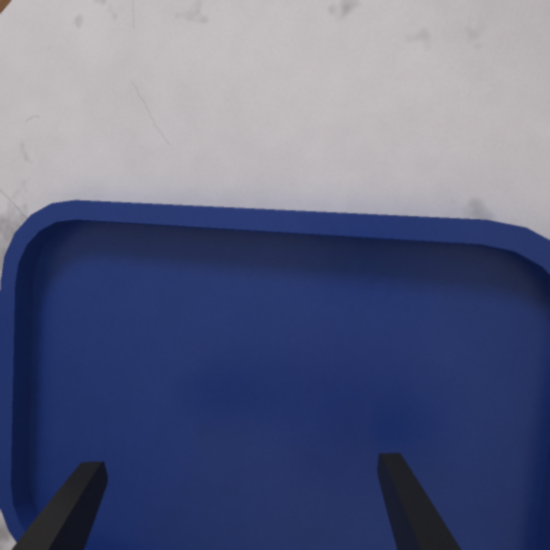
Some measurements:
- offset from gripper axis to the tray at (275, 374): Right 0.011m and up 0.016m.
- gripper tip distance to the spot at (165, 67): 0.151m.
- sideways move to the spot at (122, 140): Left 0.051m.
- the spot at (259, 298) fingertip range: 0.057m.
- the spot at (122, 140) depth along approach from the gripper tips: 0.075m.
